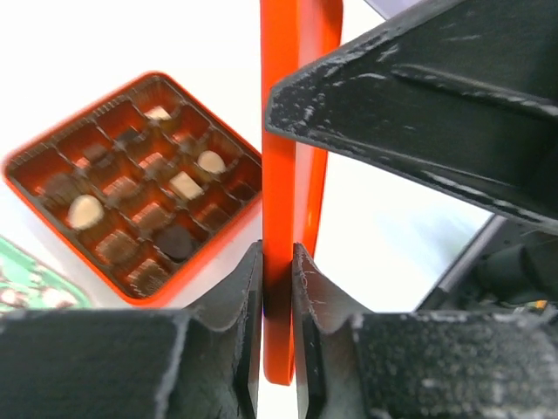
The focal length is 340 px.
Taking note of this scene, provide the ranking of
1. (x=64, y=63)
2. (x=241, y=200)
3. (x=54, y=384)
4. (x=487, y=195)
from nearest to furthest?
(x=54, y=384) < (x=487, y=195) < (x=241, y=200) < (x=64, y=63)

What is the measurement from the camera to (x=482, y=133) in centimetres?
8.7

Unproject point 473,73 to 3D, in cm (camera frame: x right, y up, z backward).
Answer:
(4.6, 3.3, -8.1)

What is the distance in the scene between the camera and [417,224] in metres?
0.428

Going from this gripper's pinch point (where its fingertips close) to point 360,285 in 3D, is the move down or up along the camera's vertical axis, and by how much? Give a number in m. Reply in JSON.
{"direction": "down", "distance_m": 0.064}

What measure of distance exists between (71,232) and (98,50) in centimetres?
26.8

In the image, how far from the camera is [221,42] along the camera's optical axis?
47.7 cm

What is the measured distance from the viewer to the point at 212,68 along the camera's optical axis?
45.5cm

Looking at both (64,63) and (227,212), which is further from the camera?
(64,63)

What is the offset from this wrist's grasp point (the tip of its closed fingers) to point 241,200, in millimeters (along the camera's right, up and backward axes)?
(-38, 29, -186)

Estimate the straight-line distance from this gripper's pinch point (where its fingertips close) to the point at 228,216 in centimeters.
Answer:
19.5

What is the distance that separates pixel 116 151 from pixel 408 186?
35.0 centimetres

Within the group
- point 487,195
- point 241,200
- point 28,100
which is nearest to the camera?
point 487,195

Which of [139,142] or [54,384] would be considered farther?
[139,142]

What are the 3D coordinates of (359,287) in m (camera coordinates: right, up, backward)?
(0.086, -0.084, -0.379)

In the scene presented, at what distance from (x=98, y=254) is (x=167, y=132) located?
14.2cm

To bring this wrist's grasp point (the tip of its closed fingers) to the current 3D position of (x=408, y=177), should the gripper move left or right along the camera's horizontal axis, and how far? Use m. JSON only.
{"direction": "right", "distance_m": 0.036}

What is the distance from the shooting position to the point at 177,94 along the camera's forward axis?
0.368 meters

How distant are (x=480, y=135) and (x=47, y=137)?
1.159 ft

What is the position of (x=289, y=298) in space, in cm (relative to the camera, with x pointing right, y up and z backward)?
(0.3, -3.3, -12.9)

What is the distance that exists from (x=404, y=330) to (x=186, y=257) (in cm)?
29.9

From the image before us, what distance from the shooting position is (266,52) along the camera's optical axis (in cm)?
9.5

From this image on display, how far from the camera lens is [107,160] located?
32.9 cm

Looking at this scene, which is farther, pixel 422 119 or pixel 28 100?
pixel 28 100

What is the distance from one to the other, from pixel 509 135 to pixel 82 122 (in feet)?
1.169

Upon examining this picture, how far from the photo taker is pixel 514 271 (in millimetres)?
359

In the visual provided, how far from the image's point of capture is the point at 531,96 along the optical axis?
8.1 cm
